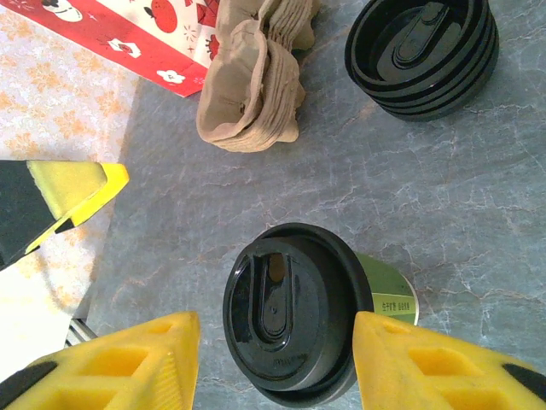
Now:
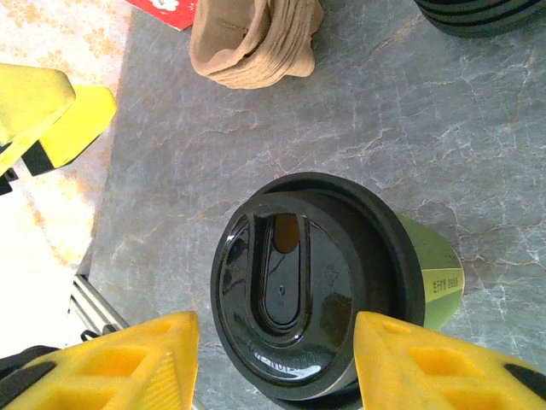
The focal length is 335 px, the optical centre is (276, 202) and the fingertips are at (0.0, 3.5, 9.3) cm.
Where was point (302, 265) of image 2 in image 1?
[287, 291]
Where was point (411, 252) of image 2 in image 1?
[364, 280]
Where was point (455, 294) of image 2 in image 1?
[407, 316]
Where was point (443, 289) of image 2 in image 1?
[392, 310]
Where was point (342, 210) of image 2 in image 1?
[315, 251]
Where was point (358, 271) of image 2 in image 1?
[324, 296]
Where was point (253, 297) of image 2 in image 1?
[254, 316]
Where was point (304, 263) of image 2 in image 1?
[288, 290]
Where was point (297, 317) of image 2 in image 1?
[284, 329]
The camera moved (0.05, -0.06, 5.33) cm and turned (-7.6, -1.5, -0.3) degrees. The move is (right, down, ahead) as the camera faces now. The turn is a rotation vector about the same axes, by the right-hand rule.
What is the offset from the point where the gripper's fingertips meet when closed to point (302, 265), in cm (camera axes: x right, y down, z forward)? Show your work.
Same point in image 1: (287, 291)
Lens distortion: small
With the camera's turn undone = (287, 291) rotated by (7.6, 1.5, 0.3) degrees = (295, 245)
Disparity in y = 245 - 265 = -20 px
Pixels from centre = 245 - 202 = 43 px
Depth = (focal length * move down - pixels from centre * move ahead) / disparity = (335 * (-0.06) - 43 * 5.33) / (-20) = (-20.1 - 229.19) / (-20) = -249.29 / (-20) = 12.5 cm
Right of the camera = (x - centre x) * depth / focal length = (302 - 276) * 12.5 / 335 = 1.0 cm
Down from the camera = (y - centre y) * depth / focal length = (265 - 202) * 12.5 / 335 = 2.4 cm
Offset = (right, down, depth) - fingertips = (1.0, 2.4, 12.5) - (0.0, 3.5, 9.3) = (1.0, -1.1, 3.2) cm
Between the fingers? no
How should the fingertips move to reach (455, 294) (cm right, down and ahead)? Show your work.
Same point in image 1: (407, 316)
Lens distortion: small
With the camera's turn undone = (407, 316) rotated by (7.6, 1.5, 0.3) degrees = (412, 270)
Disparity in x = 412 - 455 = -43 px
Pixels from centre = 412 - 276 = 136 px
Depth = (focal length * move right - pixels from centre * move ahead) / disparity = (335 * 0.05 - 136 * 5.33) / (-43) = (16.75 - 724.88) / (-43) = -708.13 / (-43) = 16.5 cm
Right of the camera: about 9.0 cm
Down from the camera: about 4.6 cm
Offset = (right, down, depth) - fingertips = (9.0, 4.6, 16.5) - (0.0, 3.5, 9.3) = (9.0, 1.1, 7.2) cm
Between the fingers? no
